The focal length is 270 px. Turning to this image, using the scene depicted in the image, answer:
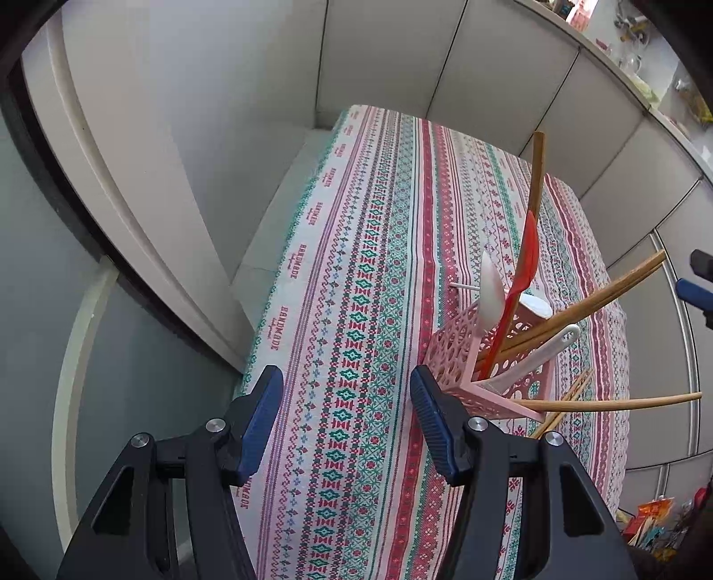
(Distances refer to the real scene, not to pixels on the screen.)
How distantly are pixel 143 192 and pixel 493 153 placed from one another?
0.61 metres

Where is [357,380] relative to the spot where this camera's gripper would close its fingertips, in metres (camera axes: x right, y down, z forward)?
(0.008, 0.035, 0.103)

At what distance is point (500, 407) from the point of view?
0.486ft

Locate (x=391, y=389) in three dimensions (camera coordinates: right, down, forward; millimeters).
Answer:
(38, 80, 235)

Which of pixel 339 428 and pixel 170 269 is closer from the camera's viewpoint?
pixel 170 269

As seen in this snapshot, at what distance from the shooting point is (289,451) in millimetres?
197

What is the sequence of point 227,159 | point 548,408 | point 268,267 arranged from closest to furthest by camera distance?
point 548,408 < point 227,159 < point 268,267

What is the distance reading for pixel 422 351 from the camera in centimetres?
25.4

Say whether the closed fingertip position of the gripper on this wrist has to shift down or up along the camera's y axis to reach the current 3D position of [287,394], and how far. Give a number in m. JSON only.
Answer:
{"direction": "down", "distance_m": 0.045}

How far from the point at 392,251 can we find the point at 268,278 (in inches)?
16.76

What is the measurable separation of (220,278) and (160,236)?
0.401 ft

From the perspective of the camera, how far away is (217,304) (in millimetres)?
267

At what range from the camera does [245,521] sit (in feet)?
0.53

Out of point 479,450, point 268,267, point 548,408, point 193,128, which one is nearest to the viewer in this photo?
point 479,450

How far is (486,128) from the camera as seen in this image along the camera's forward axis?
769 millimetres

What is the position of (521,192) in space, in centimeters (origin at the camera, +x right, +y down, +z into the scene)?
(33.2, -20.9, 41.9)

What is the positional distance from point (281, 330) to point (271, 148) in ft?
1.87

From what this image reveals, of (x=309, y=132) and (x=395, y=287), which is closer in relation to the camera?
(x=395, y=287)

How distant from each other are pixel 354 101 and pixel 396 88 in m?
0.16

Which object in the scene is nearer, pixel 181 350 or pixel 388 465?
pixel 388 465

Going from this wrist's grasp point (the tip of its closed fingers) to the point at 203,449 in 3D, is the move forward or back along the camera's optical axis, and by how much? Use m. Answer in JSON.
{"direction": "back", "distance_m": 0.070}

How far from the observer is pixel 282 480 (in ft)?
0.61

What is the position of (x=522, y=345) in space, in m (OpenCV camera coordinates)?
(0.133, 0.034, 0.178)

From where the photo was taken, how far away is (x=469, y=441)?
68mm

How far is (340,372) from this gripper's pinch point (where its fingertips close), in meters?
0.11

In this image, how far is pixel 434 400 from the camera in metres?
0.09

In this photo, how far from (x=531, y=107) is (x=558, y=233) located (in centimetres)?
65.3
